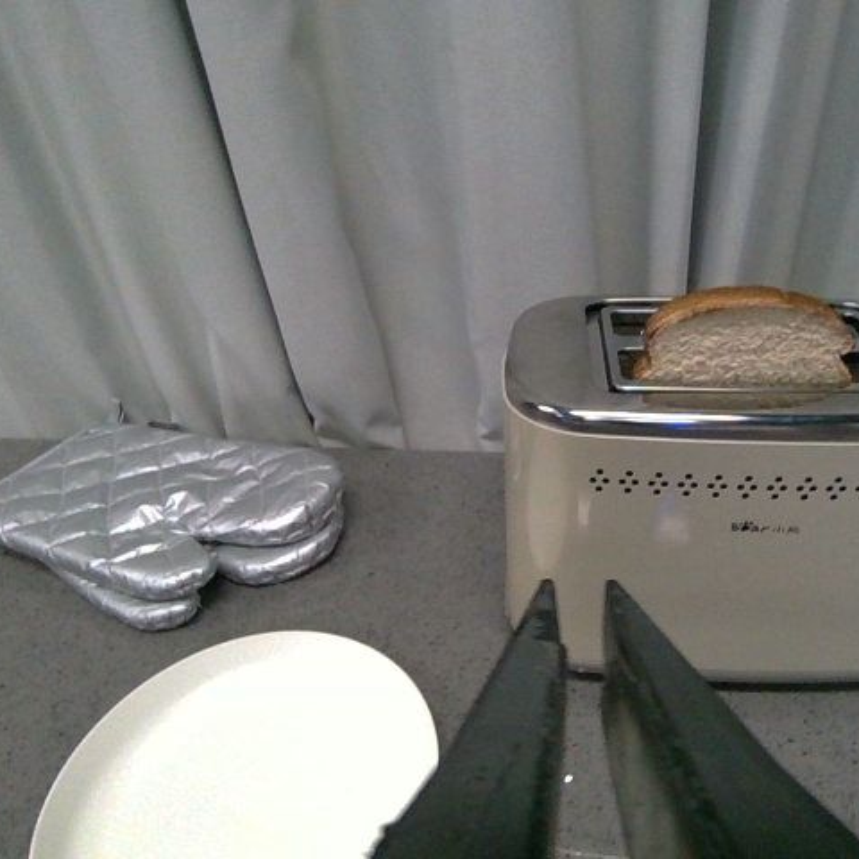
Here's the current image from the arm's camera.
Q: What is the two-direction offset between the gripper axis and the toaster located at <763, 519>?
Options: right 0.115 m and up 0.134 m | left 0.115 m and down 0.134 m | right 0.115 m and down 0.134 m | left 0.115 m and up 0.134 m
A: right 0.115 m and down 0.134 m
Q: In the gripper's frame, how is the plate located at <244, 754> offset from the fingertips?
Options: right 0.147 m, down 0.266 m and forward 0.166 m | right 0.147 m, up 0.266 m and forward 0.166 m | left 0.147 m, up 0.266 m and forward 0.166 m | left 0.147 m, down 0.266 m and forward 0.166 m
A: left 0.147 m, down 0.266 m and forward 0.166 m
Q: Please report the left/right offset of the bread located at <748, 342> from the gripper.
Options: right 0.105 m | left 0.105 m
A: right 0.105 m
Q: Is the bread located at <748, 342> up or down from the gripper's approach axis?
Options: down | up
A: down
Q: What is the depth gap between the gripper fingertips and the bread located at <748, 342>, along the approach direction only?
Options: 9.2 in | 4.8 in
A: 9.2 in
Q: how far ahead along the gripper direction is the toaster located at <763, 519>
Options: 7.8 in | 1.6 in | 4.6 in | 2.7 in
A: 7.8 in
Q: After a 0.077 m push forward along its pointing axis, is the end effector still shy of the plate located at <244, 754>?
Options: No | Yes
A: Yes
